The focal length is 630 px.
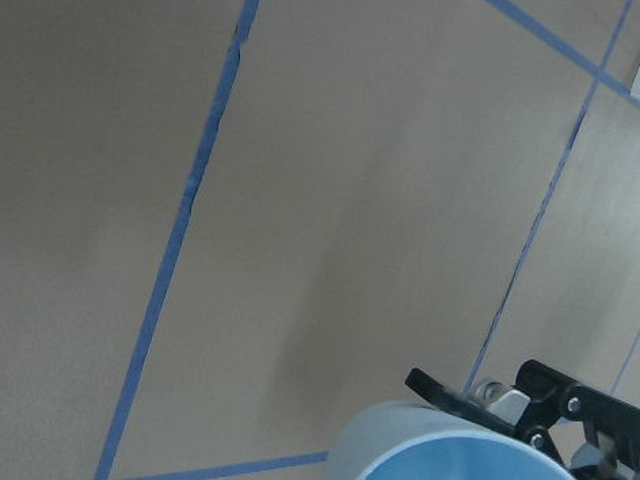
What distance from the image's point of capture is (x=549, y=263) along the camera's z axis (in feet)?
2.231

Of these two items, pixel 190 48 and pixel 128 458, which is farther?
pixel 128 458

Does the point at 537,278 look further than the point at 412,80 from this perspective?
Yes

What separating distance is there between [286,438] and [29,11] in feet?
1.188

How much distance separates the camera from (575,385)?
1.011ft

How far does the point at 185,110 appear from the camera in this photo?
1.141 ft

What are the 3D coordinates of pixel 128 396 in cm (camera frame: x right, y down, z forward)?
(-12.0, 9.8, 39.2)

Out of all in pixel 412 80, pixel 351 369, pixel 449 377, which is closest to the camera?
pixel 412 80

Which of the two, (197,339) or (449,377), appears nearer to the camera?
(197,339)

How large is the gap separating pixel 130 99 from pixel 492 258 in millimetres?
394

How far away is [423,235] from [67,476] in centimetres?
31.7

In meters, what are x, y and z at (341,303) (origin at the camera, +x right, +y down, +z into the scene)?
(0.016, 0.049, 0.490)

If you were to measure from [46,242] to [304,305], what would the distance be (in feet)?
0.651

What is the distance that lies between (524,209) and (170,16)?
0.404 metres

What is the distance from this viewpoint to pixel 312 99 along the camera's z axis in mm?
402

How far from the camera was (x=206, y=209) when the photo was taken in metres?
0.380

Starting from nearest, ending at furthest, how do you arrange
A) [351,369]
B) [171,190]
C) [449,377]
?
[171,190]
[351,369]
[449,377]

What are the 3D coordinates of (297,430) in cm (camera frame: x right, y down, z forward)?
(-1.8, 15.4, 51.1)

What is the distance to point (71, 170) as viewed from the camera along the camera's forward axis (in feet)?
1.046

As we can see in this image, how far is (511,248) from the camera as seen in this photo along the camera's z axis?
2.037 feet

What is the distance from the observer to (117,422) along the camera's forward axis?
39.3cm

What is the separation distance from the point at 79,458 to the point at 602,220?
0.596 m

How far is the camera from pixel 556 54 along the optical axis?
55.3 centimetres
